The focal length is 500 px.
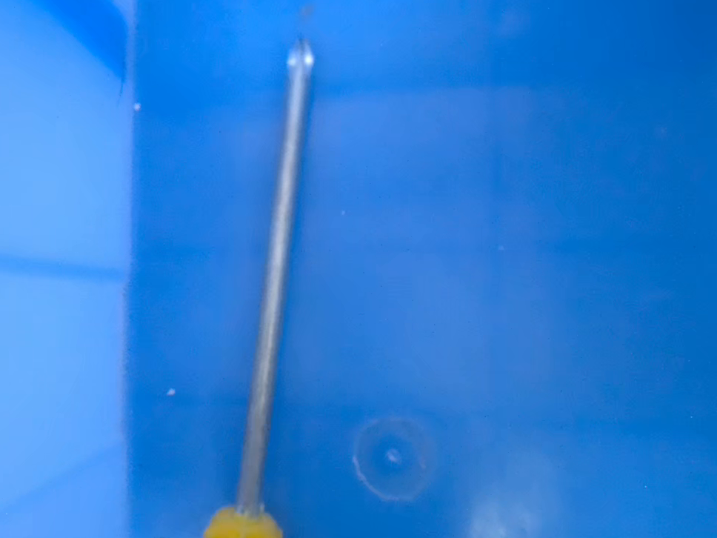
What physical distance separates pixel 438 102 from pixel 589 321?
0.052 meters

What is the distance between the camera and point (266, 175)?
0.371 feet

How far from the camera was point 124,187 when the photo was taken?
0.360 feet

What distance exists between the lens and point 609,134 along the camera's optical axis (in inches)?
4.50

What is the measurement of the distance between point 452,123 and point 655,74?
3.7cm

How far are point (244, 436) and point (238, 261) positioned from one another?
0.124 feet

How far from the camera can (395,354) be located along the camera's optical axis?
11.3 cm

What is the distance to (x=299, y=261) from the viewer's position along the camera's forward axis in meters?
0.113

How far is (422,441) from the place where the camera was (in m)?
0.112

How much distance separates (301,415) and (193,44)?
0.084 meters

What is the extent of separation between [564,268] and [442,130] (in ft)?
0.118

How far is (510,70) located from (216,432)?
9.7 centimetres

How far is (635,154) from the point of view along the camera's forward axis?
114 millimetres

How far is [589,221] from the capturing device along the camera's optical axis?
114 mm

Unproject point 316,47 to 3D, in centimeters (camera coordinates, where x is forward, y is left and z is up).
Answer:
(11.4, 1.0, 4.6)

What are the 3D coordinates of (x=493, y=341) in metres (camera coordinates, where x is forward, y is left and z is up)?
(0.113, -0.026, -0.014)

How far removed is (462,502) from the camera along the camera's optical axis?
0.112 meters

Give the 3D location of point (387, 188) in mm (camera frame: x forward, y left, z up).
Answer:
(114, -5, 16)
